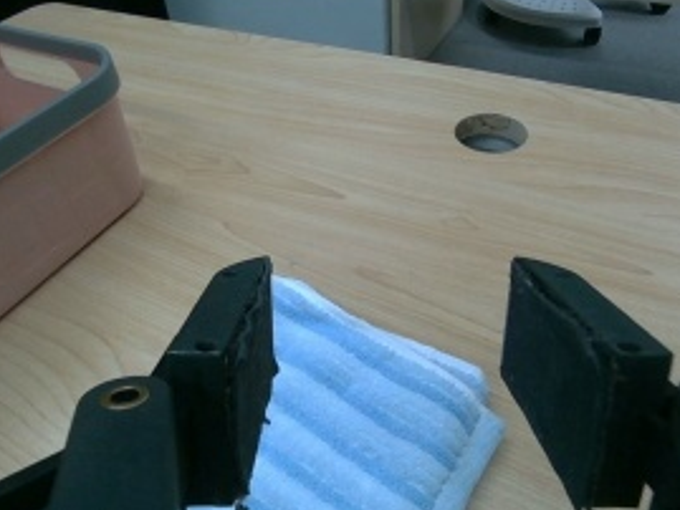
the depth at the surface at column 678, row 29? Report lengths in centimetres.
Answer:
Around 173.1 cm.
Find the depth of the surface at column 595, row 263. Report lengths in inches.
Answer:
Around 11.3 in.
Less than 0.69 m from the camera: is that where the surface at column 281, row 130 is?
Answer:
Yep.
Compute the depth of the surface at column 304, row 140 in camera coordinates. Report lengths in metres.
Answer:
Around 0.390 m.
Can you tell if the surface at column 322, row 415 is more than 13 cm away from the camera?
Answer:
Yep.
